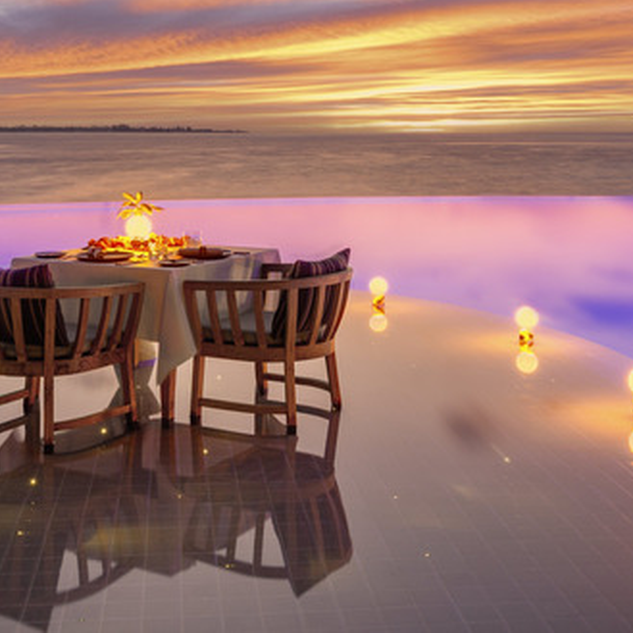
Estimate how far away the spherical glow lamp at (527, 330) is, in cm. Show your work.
Endpoints: (523, 305), (531, 349)
Physical size ≈ 28.5 cm
Size in pixels = sqrt((531 - 523)^2 + (349 - 305)^2) = 45 px
Focal length ≈ 850 px
Depth = focal length * physical size / size in pixels = 850 * 28.5 / 45 = 538.3 cm
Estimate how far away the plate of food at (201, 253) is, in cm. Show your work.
Endpoints: (177, 253), (231, 253)
Physical size ≈ 27.6 cm
Size in pixels = 231 - 177 = 54 px
Depth = focal length * physical size / size in pixels = 850 * 27.6 / 54 = 434.4 cm
